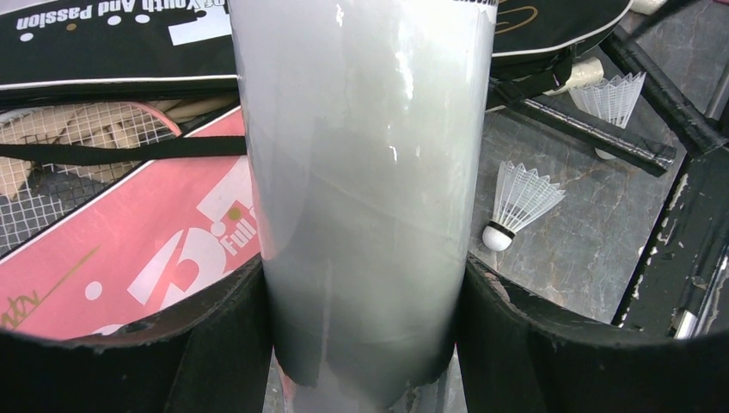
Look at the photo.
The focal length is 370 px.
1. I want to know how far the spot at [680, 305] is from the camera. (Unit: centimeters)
34.9 cm
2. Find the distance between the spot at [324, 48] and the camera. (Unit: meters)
0.068 m
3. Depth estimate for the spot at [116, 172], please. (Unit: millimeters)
345 mm
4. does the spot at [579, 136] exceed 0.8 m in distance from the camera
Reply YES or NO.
NO
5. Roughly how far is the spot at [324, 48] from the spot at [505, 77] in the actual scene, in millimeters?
337 mm
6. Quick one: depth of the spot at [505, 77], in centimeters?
35.9 cm
